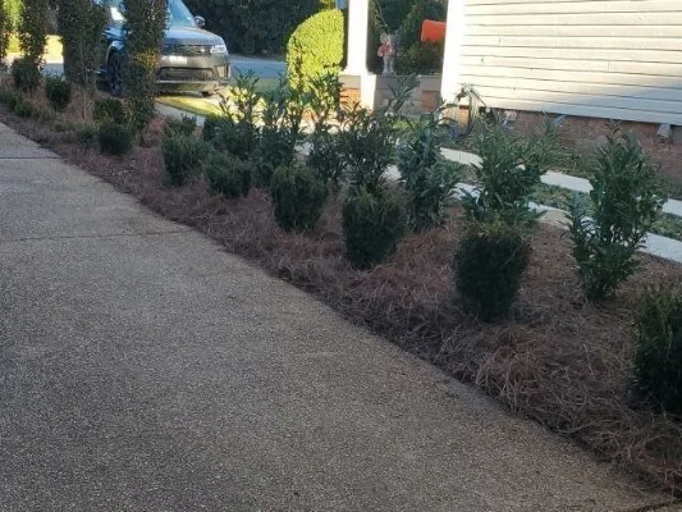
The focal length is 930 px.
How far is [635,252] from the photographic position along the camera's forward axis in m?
5.76

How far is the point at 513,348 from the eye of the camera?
453cm

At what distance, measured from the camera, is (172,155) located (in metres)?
8.43

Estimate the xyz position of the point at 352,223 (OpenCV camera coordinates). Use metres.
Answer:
(0.07, -0.21, 5.92)

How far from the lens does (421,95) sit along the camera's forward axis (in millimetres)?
15542

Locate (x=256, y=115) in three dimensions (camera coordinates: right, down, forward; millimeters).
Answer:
(-794, -1322, 8776)

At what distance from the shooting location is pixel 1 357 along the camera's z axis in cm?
438

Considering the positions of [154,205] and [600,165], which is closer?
[600,165]

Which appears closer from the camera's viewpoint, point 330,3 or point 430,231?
point 430,231

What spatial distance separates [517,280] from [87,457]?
239 centimetres

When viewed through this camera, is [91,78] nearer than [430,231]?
No

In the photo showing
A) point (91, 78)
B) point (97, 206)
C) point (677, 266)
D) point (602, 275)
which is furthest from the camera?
point (91, 78)

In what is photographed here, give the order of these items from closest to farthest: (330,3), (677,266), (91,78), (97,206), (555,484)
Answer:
(555,484) < (677,266) < (97,206) < (91,78) < (330,3)

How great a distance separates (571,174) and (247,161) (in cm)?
408

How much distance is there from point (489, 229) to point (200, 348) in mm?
1619

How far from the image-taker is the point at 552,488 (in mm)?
3349

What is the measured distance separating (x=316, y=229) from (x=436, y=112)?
1.28 meters

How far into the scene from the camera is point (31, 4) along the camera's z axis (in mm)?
13521

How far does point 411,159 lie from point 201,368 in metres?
2.90

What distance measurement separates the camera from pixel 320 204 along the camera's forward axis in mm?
6817

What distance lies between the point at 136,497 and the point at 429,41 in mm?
19190

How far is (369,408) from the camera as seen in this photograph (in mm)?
3985

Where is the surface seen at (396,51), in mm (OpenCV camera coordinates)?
(1330, -4919, 22276)
